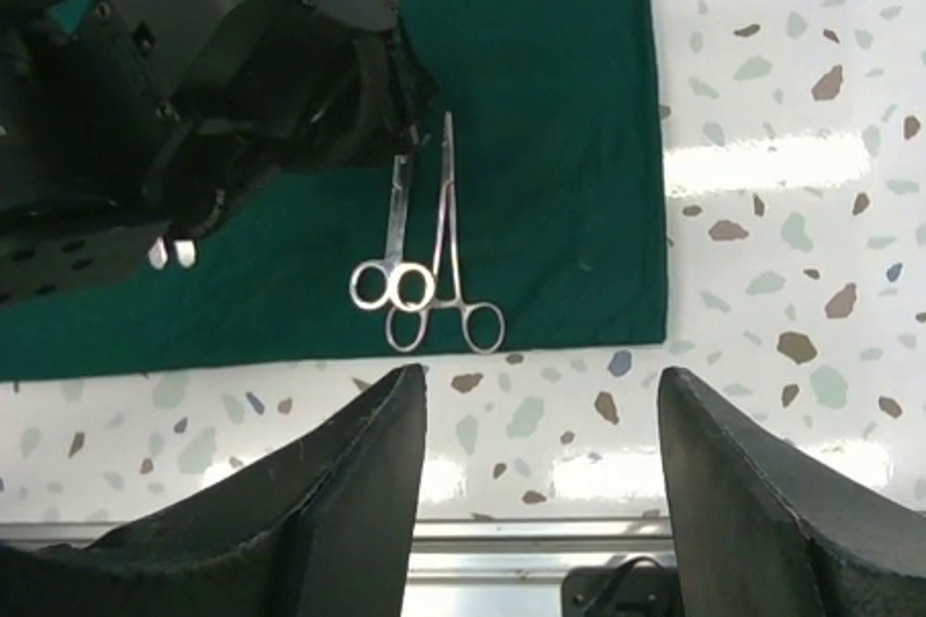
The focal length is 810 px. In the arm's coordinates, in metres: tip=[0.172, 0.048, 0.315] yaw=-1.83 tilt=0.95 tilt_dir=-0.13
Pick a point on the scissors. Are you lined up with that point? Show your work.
Scissors: pixel (399, 225)
Where the gripper would land, going straight down: (640, 356)
Offset right in the image ≈ -0.139 m
Offset up in the image ≈ 0.075 m
Image right, in the arm's axes = (cos(yaw), sin(yaw)) = (cos(-1.83), sin(-1.83)) = (-0.256, -0.967)
Image up, in the arm's axes = (-sin(yaw), cos(yaw)) = (0.967, -0.256)
Move = offset right × image right + offset up × image up = -0.139 × (-0.256, -0.967) + 0.075 × (0.967, -0.256) = (0.108, 0.115) m
Goal = tip + move = (0.172, 0.048) + (0.108, 0.115) = (0.280, 0.163) m
Length of the move = √(0.108² + 0.115²) = 0.158 m
Lined up (within 0.02 m)? 0.158 ≥ 0.02, so no
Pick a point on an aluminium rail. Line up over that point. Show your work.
Aluminium rail: pixel (491, 554)
Where the gripper would land, going straight down: (640, 356)
Offset right in the image ≈ -0.085 m
Offset up in the image ≈ -0.115 m
Image right, in the arm's axes = (cos(yaw), sin(yaw)) = (cos(-1.83), sin(-1.83)) = (-0.256, -0.967)
Image up, in the arm's axes = (-sin(yaw), cos(yaw)) = (0.967, -0.256)
Move = offset right × image right + offset up × image up = -0.085 × (-0.256, -0.967) + (-0.115) × (0.967, -0.256) = (-0.089, 0.112) m
Goal = tip + move = (0.172, 0.048) + (-0.089, 0.112) = (0.083, 0.160) m
Length of the move = √((-0.089)² + 0.112²) = 0.143 m
Lined up already (within 0.02 m)? 0.143 ≥ 0.02, so no
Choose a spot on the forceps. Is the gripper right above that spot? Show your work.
Forceps: pixel (446, 235)
Where the gripper would land, going straight down: (640, 356)
Offset right in the image ≈ -0.111 m
Offset up in the image ≈ 0.069 m
Image right, in the arm's axes = (cos(yaw), sin(yaw)) = (cos(-1.83), sin(-1.83)) = (-0.256, -0.967)
Image up, in the arm's axes = (-sin(yaw), cos(yaw)) = (0.967, -0.256)
Move = offset right × image right + offset up × image up = -0.111 × (-0.256, -0.967) + 0.069 × (0.967, -0.256) = (0.095, 0.090) m
Goal = tip + move = (0.172, 0.048) + (0.095, 0.090) = (0.267, 0.138) m
Length of the move = √(0.095² + 0.090²) = 0.131 m
Lined up (within 0.02 m)? 0.131 ≥ 0.02, so no
